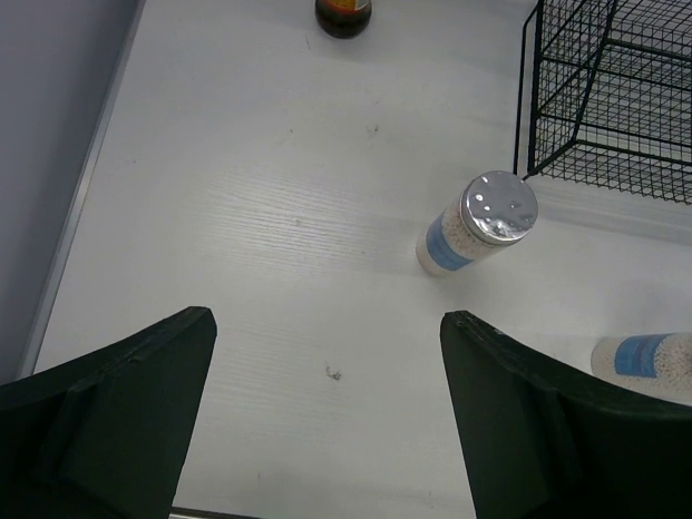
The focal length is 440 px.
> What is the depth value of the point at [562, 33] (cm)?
Approx. 55.2 cm.
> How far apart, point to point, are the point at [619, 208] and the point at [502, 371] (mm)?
Approx. 501 mm.
